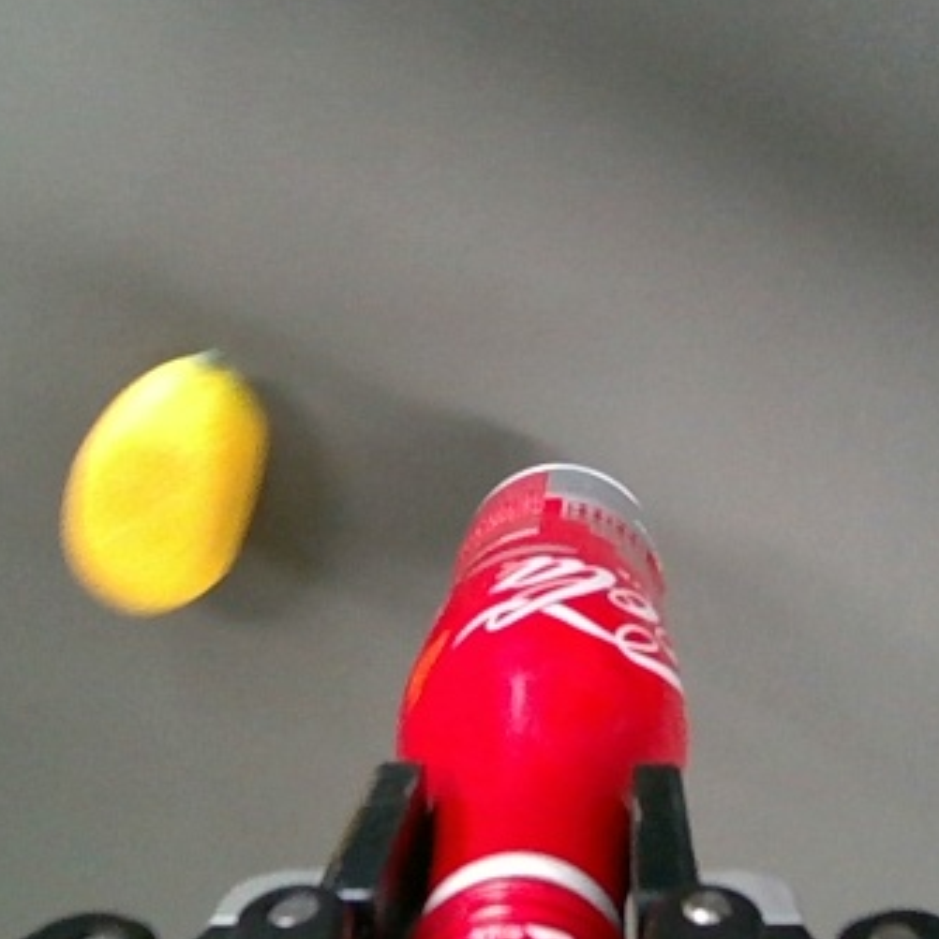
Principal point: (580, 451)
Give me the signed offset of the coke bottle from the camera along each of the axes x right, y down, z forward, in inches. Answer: (-0.2, 1.5, 6.2)
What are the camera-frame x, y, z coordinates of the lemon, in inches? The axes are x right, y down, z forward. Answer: (-4.9, 0.4, 12.8)
